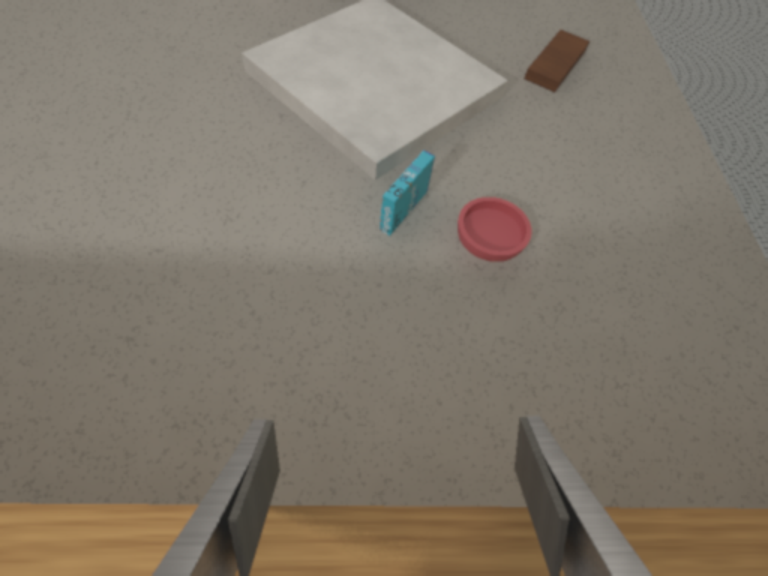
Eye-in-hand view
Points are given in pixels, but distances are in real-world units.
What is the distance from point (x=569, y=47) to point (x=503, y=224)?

roughly 30.3 centimeters

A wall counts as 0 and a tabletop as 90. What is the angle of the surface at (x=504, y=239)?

roughly 90 degrees

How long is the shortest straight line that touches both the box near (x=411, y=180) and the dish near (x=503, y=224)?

roughly 4.2 centimeters

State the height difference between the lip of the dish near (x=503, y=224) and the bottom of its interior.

roughly 1.0 centimeters

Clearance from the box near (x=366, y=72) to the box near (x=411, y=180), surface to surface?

roughly 3.3 centimeters

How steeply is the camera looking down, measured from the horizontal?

roughly 59 degrees

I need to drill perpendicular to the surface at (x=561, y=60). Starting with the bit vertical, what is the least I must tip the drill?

roughly 1 degree

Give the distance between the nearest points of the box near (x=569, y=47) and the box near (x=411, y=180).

roughly 23.0 centimeters

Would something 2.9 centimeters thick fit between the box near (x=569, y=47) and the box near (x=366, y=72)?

yes

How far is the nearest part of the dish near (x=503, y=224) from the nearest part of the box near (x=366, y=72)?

roughly 8.6 centimeters

